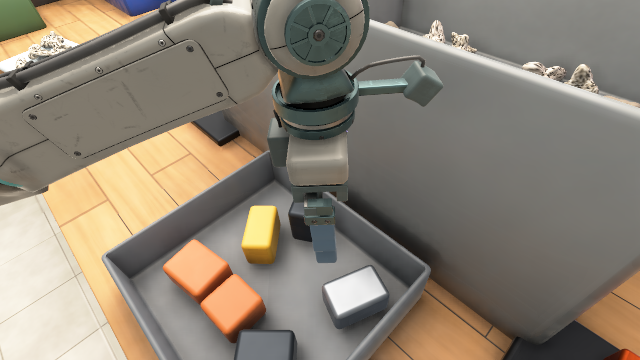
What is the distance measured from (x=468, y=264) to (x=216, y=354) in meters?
0.385

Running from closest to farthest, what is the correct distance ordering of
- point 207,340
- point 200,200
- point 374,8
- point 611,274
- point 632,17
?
point 611,274, point 207,340, point 200,200, point 632,17, point 374,8

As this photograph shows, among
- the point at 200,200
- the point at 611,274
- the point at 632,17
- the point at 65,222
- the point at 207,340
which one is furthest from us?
the point at 632,17

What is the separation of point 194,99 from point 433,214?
353 millimetres

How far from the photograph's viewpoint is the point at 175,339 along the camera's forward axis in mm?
511

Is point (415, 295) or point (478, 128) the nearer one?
point (478, 128)

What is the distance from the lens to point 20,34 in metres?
1.355

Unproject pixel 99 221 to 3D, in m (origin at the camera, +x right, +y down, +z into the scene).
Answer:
(-0.449, 0.085, 0.686)

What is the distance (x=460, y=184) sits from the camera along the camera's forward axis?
39.8 centimetres

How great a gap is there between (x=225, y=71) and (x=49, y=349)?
1544mm

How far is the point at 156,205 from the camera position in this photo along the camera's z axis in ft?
2.319

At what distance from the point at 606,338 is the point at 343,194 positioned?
0.499 meters

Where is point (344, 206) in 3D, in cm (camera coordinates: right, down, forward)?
(4.1, 4.5, 56.5)

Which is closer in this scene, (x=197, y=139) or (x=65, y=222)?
(x=65, y=222)

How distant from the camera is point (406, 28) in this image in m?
1.191

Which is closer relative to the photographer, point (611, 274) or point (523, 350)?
point (611, 274)

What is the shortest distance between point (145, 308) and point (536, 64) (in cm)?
100.7

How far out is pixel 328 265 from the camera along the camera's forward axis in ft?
1.911

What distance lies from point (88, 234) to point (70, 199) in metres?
0.126

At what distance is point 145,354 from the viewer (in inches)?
19.94

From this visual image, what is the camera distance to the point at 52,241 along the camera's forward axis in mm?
1567

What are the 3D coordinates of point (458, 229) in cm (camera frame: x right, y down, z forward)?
(18.2, 6.5, 44.3)

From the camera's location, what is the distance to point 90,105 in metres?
0.216
